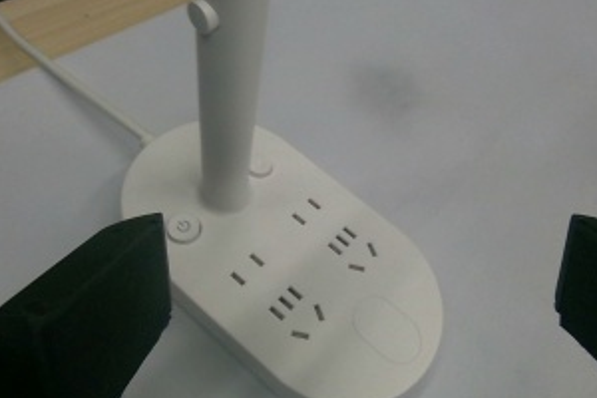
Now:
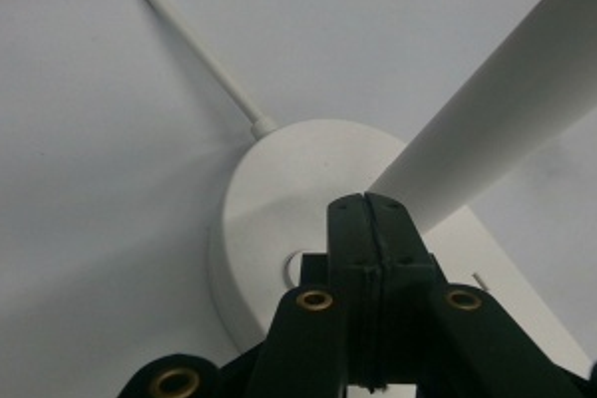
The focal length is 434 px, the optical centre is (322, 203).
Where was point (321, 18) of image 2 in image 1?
[191, 42]
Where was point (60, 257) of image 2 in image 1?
[34, 261]
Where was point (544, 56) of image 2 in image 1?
[207, 75]
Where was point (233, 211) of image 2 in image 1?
[128, 202]
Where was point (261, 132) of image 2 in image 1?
[144, 145]
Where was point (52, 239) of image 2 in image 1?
[26, 252]
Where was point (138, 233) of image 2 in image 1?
[81, 234]
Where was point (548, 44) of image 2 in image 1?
[205, 69]
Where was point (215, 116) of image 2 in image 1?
[120, 142]
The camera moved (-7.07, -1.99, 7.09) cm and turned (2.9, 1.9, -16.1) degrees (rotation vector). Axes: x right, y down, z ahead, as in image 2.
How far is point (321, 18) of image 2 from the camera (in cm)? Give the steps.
In image 1: (191, 42)
Lens distortion: small
Without the rotation = (191, 42) rotated by (-2.9, -1.9, 16.1) degrees = (224, 34)
Parallax in x = 224 - 321 = -97 px
Pixels from centre = 224 - 322 = -98 px
Depth = (focal length * move right - pixels from centre * move ahead) / parallax = (434 * (-7.07) - (-98) * 7.09) / (-97) = (-3068.38 - (-694.82)) / (-97) = -2373.56 / (-97) = 24.5 cm
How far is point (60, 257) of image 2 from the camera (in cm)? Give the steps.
In image 1: (34, 261)
Lens distortion: small
Without the rotation = (34, 261) rotated by (-2.9, -1.9, 16.1) degrees = (4, 198)
Parallax in y = 198 - 257 = -59 px
Pixels from centre = 198 - 203 = -5 px
Depth = (focal length * move down - pixels from centre * move ahead) / parallax = (434 * (-1.99) - (-5) * 7.09) / (-59) = (-863.66 - (-35.45)) / (-59) = -828.21 / (-59) = 14.0 cm
